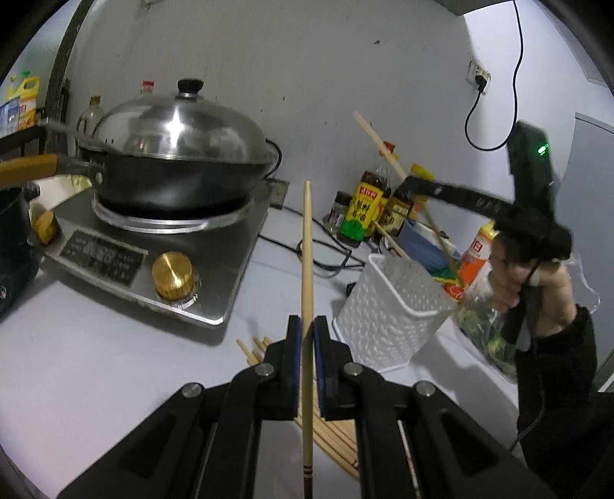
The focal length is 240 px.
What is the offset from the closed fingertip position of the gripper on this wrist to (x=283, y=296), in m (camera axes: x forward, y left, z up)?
(0.214, 0.029, -0.017)

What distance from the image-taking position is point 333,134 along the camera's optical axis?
53.5cm

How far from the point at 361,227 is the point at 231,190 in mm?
342

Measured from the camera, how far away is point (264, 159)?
0.315 m

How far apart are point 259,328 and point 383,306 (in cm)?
15.1

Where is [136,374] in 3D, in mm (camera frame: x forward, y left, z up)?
(171, 167, -112)

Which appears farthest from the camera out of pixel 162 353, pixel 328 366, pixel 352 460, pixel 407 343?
pixel 407 343

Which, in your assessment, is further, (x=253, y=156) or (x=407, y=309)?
(x=253, y=156)

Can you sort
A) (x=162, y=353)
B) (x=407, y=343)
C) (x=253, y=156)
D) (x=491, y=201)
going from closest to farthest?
(x=491, y=201) < (x=162, y=353) < (x=407, y=343) < (x=253, y=156)

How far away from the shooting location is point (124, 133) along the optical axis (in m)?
0.174

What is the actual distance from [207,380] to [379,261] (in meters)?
0.240

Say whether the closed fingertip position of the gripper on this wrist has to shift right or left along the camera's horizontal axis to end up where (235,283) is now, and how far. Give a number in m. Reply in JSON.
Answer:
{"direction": "left", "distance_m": 0.067}

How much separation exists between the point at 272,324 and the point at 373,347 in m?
0.130

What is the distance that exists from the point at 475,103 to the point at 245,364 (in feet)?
2.683

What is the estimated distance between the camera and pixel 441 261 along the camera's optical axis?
1.447 ft

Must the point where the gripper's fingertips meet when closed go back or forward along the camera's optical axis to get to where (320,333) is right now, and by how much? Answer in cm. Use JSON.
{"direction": "back", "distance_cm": 2.7}

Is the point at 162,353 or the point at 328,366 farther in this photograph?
the point at 162,353

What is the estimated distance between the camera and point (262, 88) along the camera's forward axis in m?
0.461

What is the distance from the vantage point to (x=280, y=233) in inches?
20.15

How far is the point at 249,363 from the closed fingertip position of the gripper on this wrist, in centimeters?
13.9

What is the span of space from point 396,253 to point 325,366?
0.485 m

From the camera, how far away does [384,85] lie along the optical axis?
45.7 cm

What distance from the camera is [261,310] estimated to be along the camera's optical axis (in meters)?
0.309

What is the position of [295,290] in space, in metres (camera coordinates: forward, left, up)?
(0.366, 0.013, -0.045)

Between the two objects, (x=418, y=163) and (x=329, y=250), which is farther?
(x=418, y=163)

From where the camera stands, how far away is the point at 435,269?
0.456 m

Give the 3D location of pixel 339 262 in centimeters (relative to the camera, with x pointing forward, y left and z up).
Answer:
(48.6, -7.4, -0.2)
